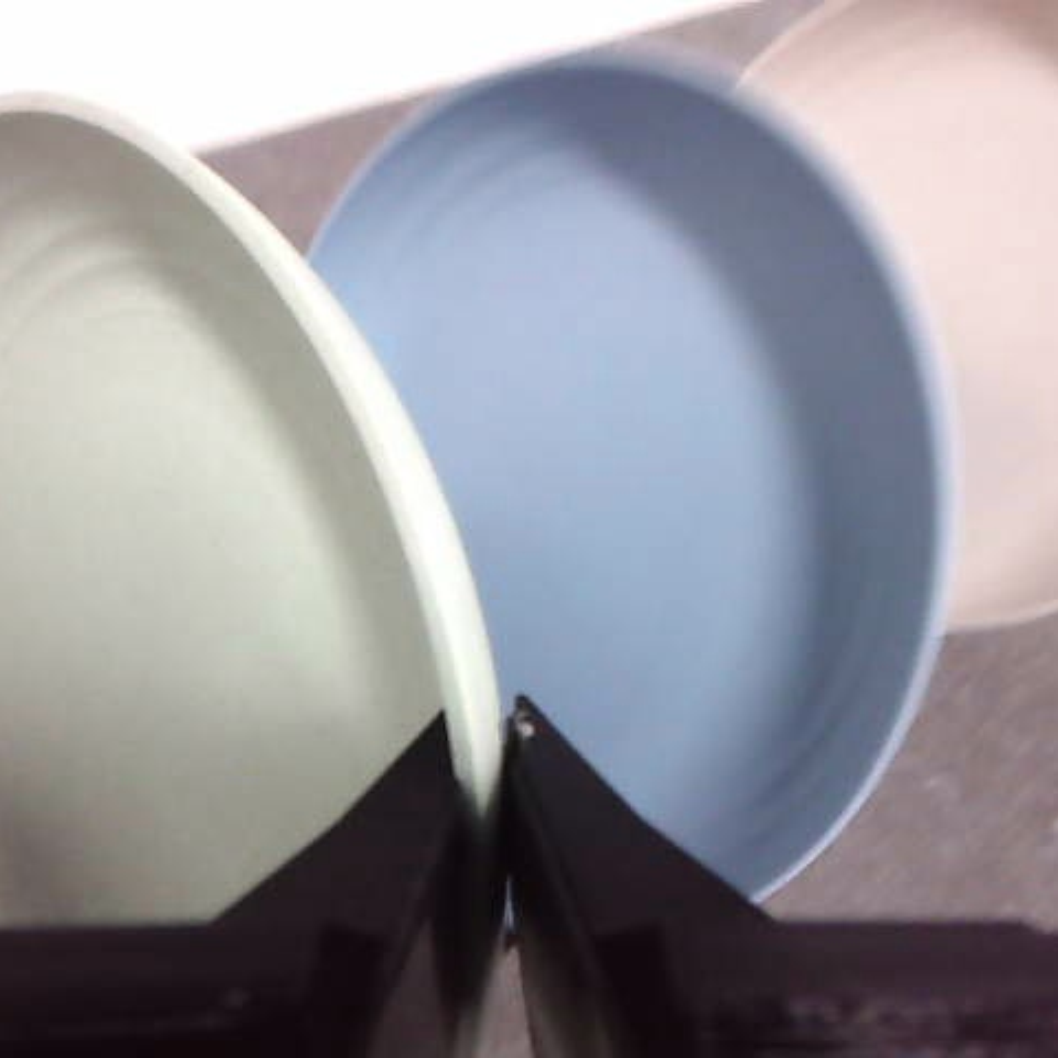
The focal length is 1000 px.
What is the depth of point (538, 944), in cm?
9.6
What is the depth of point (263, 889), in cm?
8.5
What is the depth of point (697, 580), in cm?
23.7
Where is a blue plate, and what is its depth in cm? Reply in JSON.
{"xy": [693, 488], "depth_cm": 23.8}
